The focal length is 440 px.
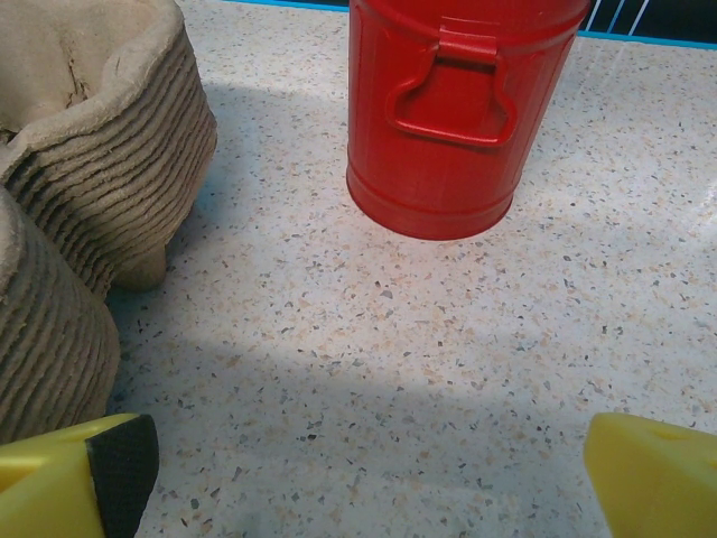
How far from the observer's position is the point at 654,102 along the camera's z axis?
298 mm

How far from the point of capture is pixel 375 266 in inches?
8.09

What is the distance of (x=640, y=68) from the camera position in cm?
32.5

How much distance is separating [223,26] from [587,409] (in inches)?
14.46

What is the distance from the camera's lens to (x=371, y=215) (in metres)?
0.221

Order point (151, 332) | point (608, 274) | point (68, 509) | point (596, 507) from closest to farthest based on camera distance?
1. point (68, 509)
2. point (596, 507)
3. point (151, 332)
4. point (608, 274)

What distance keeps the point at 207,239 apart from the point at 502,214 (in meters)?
0.147

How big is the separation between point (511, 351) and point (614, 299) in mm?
59

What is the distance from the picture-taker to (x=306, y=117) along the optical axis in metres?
0.276

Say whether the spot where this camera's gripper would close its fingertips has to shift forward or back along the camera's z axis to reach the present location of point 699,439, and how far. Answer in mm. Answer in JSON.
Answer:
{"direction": "back", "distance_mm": 18}

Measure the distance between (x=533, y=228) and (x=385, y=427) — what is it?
129 mm

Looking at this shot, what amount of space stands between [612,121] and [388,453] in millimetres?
258

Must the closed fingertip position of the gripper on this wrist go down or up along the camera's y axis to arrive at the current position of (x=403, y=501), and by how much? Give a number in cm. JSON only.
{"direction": "down", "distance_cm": 4.2}

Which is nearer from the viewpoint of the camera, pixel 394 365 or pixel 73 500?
pixel 73 500

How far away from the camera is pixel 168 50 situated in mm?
141

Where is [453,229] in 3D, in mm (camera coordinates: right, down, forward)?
(44, -21, 209)

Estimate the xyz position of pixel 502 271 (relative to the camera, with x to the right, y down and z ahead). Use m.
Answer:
(0.067, -0.001, 0.205)

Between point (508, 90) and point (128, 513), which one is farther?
point (508, 90)

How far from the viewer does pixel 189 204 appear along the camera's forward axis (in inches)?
6.51

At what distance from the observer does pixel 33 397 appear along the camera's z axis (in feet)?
0.303

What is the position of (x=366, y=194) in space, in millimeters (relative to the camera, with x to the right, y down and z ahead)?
(3, -39, 215)

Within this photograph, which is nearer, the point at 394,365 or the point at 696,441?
the point at 696,441

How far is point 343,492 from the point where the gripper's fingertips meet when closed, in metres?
0.067

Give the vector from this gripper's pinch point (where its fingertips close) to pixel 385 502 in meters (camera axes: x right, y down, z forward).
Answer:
(0.007, 0.042, 0.052)

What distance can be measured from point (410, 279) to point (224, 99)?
182 mm

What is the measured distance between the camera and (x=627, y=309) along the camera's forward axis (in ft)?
0.637

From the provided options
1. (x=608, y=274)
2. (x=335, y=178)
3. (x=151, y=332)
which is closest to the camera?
(x=151, y=332)
